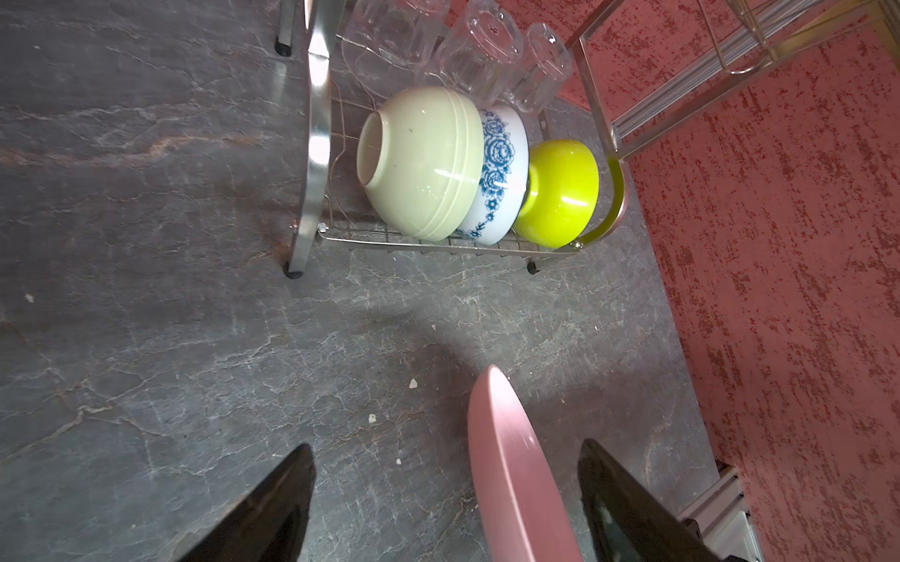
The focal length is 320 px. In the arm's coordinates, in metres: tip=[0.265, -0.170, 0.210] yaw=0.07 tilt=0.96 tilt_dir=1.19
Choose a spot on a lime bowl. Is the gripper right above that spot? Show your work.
Lime bowl: pixel (561, 193)
Going straight down, the gripper lands at: (309, 430)
Error right in the picture ≈ 0.178 m
Error up in the picture ≈ 0.197 m
Picture right, in the arm's axes = (cos(yaw), sin(yaw)) = (cos(0.07), sin(0.07)) = (0.998, 0.070)
Picture up, in the arm's axes = (-sin(yaw), cos(yaw)) = (-0.070, 0.998)
Move = error right × picture right + error up × picture up = 0.178 × (0.998, 0.070) + 0.197 × (-0.070, 0.998) = (0.164, 0.209) m
Target = tip + move = (0.265, -0.170) + (0.164, 0.209) = (0.429, 0.039) m
Distance to move = √(0.164² + 0.209²) = 0.266 m
Lined up (within 0.02 m)? 0.266 ≥ 0.02, so no
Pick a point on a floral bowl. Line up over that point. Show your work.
Floral bowl: pixel (502, 179)
Going straight down, the gripper lands at: (309, 430)
Error right in the picture ≈ 0.093 m
Error up in the picture ≈ 0.172 m
Picture right, in the arm's axes = (cos(yaw), sin(yaw)) = (cos(0.07), sin(0.07)) = (0.998, 0.070)
Picture up, in the arm's axes = (-sin(yaw), cos(yaw)) = (-0.070, 0.998)
Move = error right × picture right + error up × picture up = 0.093 × (0.998, 0.070) + 0.172 × (-0.070, 0.998) = (0.081, 0.178) m
Target = tip + move = (0.265, -0.170) + (0.081, 0.178) = (0.346, 0.008) m
Distance to move = √(0.081² + 0.178²) = 0.196 m
Lined up before moving (within 0.02 m)? 0.196 ≥ 0.02, so no
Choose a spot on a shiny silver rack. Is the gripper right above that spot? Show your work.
Shiny silver rack: pixel (319, 160)
Going straight down, the gripper lands at: (309, 430)
Error right in the picture ≈ -0.039 m (as if seen from straight overhead; perspective puts the point's pixel right of the landing spot)
Error up in the picture ≈ 0.133 m
Picture right, in the arm's axes = (cos(yaw), sin(yaw)) = (cos(0.07), sin(0.07)) = (0.998, 0.070)
Picture up, in the arm's axes = (-sin(yaw), cos(yaw)) = (-0.070, 0.998)
Move = error right × picture right + error up × picture up = -0.039 × (0.998, 0.070) + 0.133 × (-0.070, 0.998) = (-0.048, 0.130) m
Target = tip + move = (0.265, -0.170) + (-0.048, 0.130) = (0.217, -0.040) m
Distance to move = √((-0.048)² + 0.130²) = 0.139 m
Lined up (within 0.02 m)? 0.139 ≥ 0.02, so no
